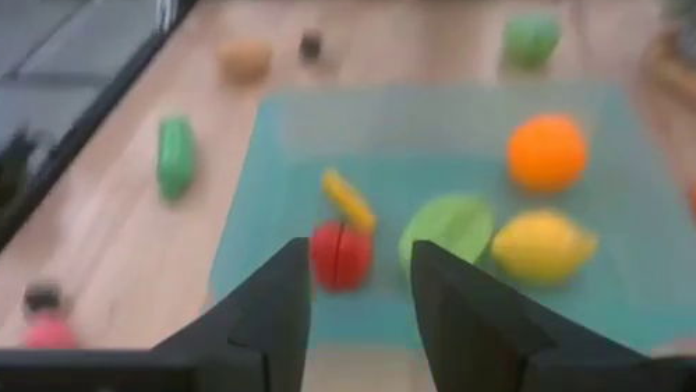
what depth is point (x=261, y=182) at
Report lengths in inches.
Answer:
approx. 13 in
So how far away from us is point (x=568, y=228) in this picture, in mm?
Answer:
approx. 285 mm
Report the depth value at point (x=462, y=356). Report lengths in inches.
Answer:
approx. 3 in
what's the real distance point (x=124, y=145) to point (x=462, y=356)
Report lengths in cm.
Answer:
approx. 43 cm
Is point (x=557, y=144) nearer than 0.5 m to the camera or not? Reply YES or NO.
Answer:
YES
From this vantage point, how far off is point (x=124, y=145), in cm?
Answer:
approx. 42 cm
